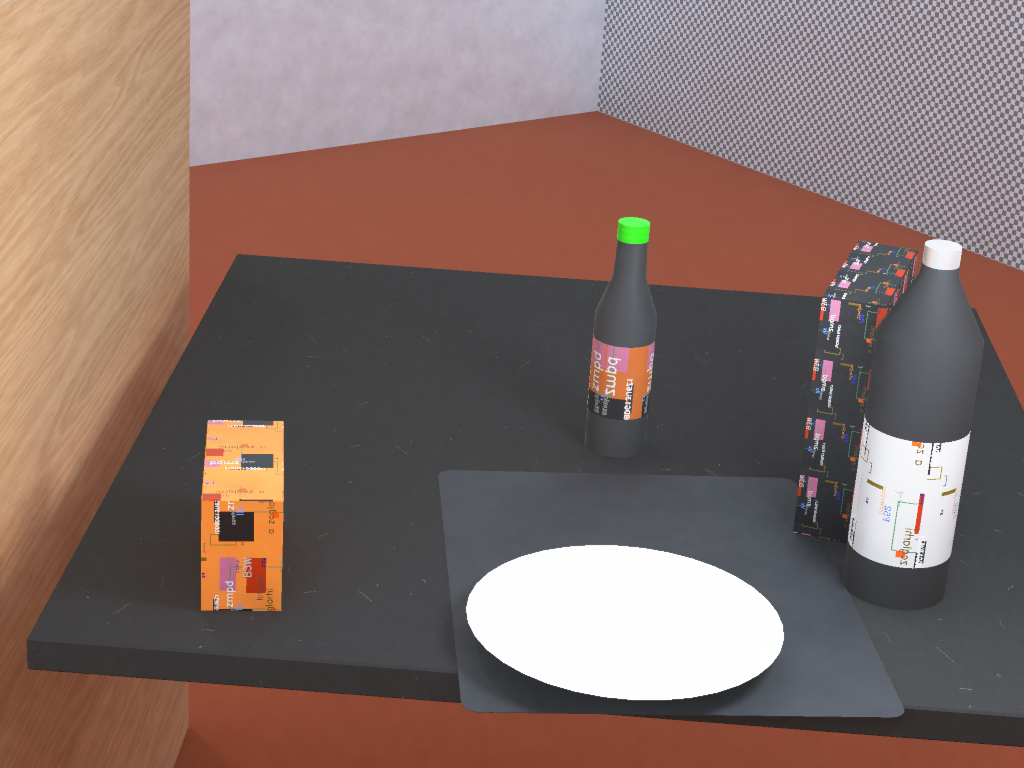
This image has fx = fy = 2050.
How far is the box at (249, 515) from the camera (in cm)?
162.0
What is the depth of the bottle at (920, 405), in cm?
175.2
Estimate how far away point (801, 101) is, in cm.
527.9
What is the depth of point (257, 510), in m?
1.631
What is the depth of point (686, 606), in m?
1.706
